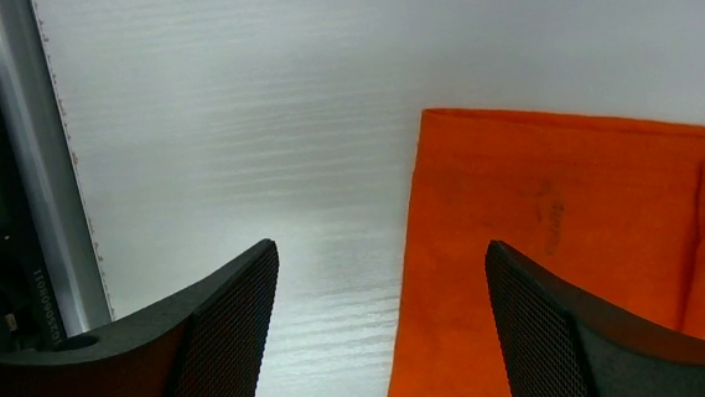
[request] how far ahead along the gripper direction is the orange cloth at (605,199)
Roughly is fine. Tell me briefly.
[reply] 0.03 meters.
[request] In the left-right direction, how far is the orange cloth at (605,199) from the fingers? Roughly is fine. Answer in a sentence.
[reply] It's 0.08 meters to the right.
